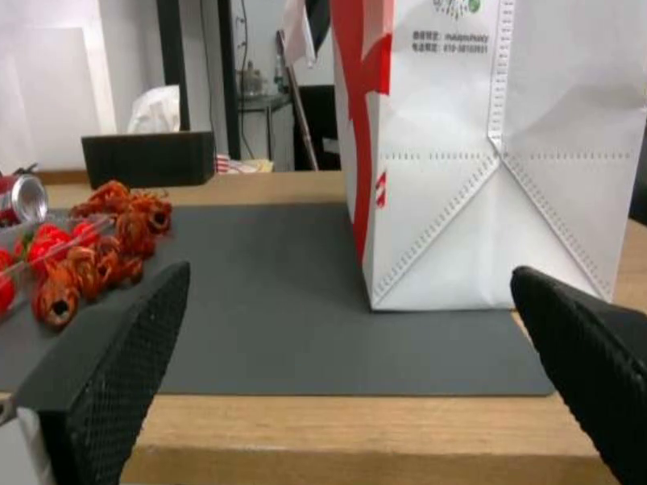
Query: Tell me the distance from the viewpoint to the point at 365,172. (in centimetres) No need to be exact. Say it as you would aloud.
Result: Thirty-two centimetres
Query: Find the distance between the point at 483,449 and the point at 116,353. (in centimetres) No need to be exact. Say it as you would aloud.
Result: Eighteen centimetres
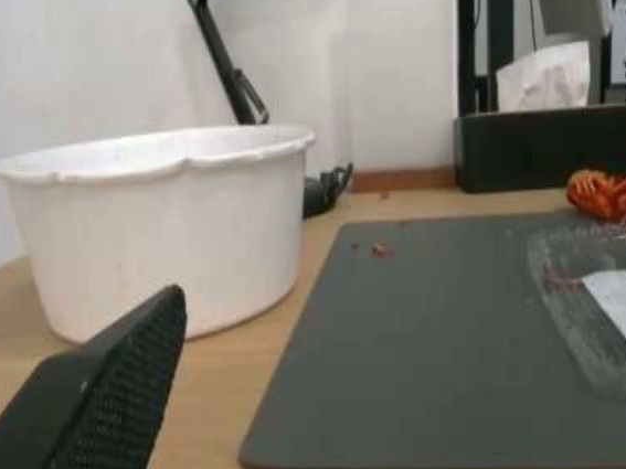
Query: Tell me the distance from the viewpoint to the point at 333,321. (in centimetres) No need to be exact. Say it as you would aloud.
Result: Thirty-six centimetres
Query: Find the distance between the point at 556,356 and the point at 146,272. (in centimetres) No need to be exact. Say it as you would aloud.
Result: Twenty-four centimetres
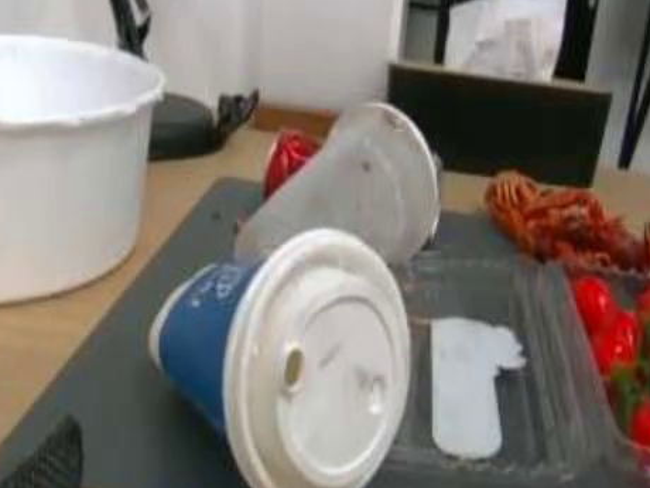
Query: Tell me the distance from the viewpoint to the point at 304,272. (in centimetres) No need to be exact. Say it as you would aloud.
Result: Twenty-six centimetres
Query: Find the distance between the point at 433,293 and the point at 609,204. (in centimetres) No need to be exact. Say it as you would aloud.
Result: Thirty-three centimetres
